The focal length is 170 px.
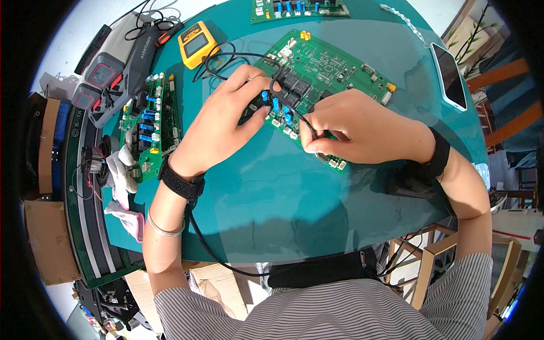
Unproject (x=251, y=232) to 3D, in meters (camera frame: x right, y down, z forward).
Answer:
(-0.045, 0.083, 0.229)

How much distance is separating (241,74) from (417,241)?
48.17 inches

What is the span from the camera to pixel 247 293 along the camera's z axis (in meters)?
1.006

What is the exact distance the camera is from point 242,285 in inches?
38.83

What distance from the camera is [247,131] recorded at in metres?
0.190

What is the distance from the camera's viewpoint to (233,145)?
185 mm

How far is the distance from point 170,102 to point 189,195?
211 mm

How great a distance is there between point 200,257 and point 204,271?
0.535 metres

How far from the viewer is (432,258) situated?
38.9 cm

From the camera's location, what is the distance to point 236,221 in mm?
234

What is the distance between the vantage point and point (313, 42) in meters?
0.228

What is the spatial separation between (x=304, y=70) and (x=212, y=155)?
7.03 inches

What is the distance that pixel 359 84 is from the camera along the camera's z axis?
0.712 feet

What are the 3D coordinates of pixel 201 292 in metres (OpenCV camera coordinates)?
(-0.394, 0.568, 0.605)

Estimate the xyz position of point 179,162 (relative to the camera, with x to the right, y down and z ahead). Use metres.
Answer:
(-0.117, -0.011, 0.168)

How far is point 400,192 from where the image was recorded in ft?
0.591

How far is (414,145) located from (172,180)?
0.825 ft

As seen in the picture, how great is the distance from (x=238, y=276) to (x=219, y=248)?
3.113 feet
